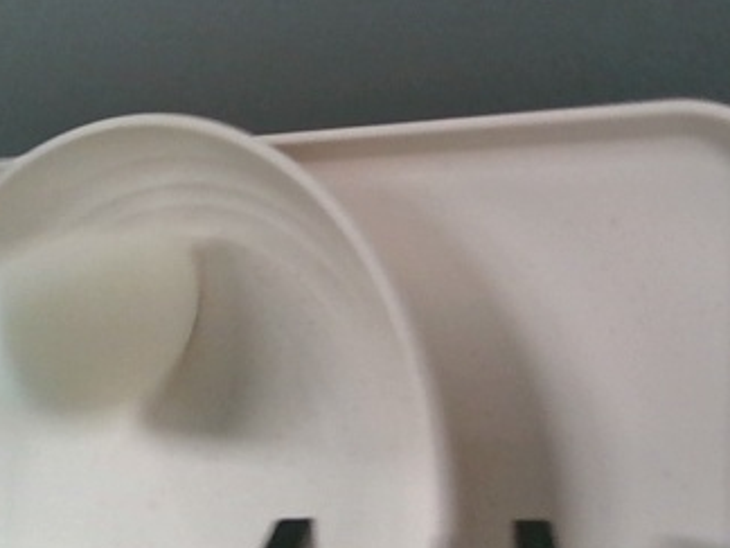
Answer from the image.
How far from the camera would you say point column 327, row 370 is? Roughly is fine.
23 centimeters

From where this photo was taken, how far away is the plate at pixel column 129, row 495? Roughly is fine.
25 centimeters

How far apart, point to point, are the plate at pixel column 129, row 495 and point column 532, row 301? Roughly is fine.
13 centimeters

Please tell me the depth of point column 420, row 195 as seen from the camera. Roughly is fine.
22 centimeters

